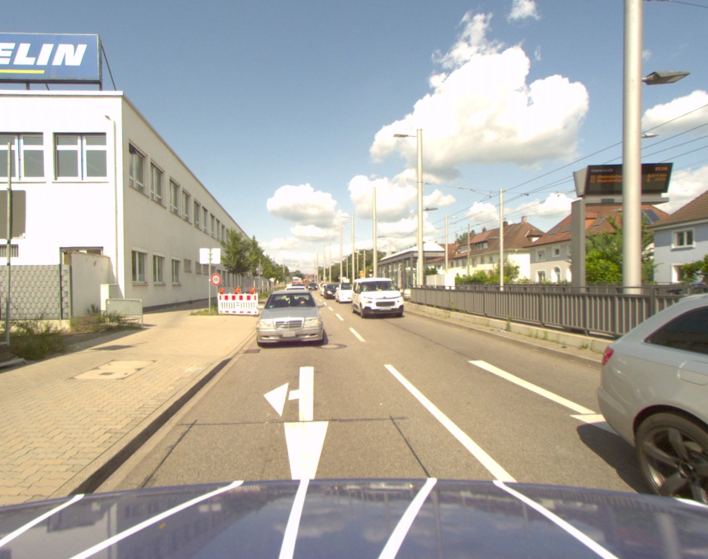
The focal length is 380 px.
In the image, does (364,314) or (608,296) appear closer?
(608,296)

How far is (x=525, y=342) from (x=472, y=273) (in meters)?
64.3

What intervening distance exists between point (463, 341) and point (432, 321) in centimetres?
452

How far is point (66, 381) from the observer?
5639 millimetres

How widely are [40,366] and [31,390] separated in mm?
1927

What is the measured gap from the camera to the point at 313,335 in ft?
31.7

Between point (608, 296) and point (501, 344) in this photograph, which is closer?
point (608, 296)

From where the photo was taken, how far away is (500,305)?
11.3 metres

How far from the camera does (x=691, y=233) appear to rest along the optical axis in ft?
123

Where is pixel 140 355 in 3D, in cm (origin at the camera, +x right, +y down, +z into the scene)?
(-505, 179, 819)

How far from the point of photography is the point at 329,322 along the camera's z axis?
1616 centimetres

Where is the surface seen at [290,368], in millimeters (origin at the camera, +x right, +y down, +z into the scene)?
(-1355, 1825, 7553)

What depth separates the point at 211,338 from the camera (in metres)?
11.1

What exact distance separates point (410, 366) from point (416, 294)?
1171cm

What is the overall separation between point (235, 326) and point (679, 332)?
1322cm

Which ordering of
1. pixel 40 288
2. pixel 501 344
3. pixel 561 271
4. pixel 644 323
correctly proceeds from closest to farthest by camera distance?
pixel 644 323 → pixel 501 344 → pixel 40 288 → pixel 561 271

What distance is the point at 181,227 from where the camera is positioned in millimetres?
24581

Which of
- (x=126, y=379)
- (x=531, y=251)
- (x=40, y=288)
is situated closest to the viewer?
(x=126, y=379)

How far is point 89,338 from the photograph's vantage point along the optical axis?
10.5 meters

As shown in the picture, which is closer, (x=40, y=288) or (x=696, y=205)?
(x=40, y=288)

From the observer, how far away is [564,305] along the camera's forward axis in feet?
28.0

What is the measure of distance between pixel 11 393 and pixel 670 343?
24.7 ft

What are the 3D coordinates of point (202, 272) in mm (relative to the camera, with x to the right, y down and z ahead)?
(-12952, -542, 30333)
